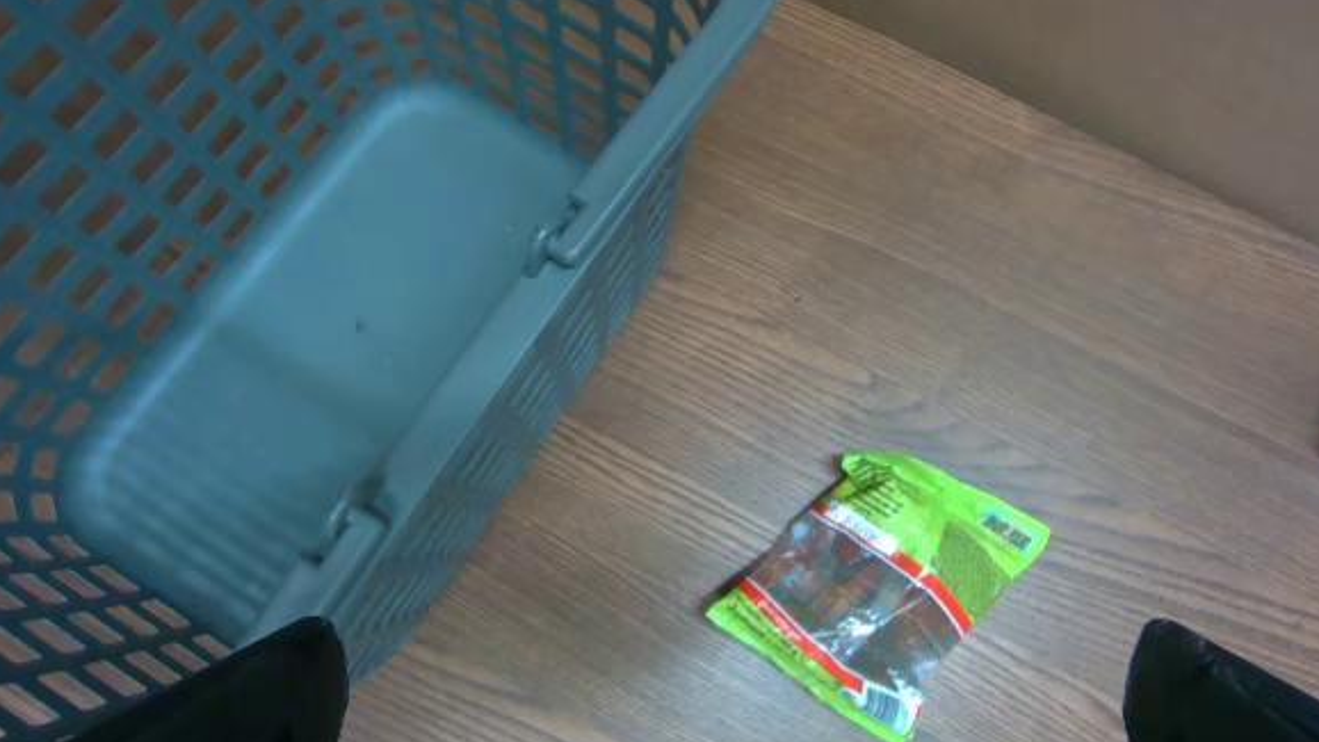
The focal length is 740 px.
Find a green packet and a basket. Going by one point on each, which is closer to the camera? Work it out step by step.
Green packet: pixel (891, 567), depth: about 44.3 cm
Basket: pixel (338, 179), depth: about 50.8 cm
Depths: 44.3 < 50.8
Closer: green packet
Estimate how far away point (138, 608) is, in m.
0.400
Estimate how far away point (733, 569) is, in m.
0.478
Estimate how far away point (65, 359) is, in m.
0.406
